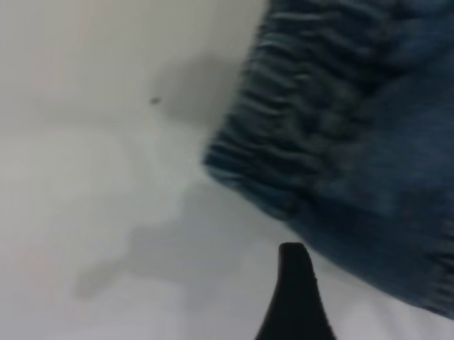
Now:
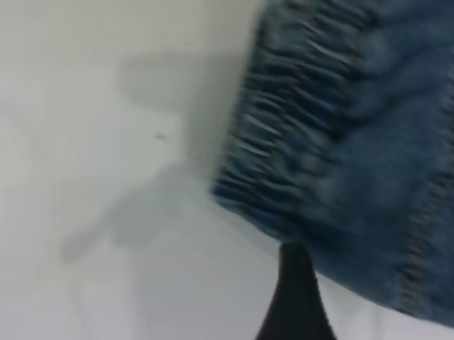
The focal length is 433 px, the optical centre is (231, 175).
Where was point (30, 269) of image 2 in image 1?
out of view
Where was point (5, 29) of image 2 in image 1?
out of view
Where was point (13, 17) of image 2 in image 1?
out of view
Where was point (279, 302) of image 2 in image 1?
on the gripper
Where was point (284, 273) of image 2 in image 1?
on the gripper
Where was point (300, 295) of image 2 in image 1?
on the gripper
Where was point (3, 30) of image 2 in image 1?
out of view
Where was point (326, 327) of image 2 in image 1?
on the gripper
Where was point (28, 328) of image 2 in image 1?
out of view
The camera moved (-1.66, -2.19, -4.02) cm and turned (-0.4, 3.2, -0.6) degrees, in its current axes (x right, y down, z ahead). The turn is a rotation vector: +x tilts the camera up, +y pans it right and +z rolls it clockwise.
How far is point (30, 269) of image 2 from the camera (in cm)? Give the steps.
Same point in image 1: out of view, so can't triangulate
Depth ≈ 21.1 cm
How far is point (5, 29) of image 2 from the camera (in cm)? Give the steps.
Same point in image 1: out of view, so can't triangulate
Depth ≈ 21.4 cm
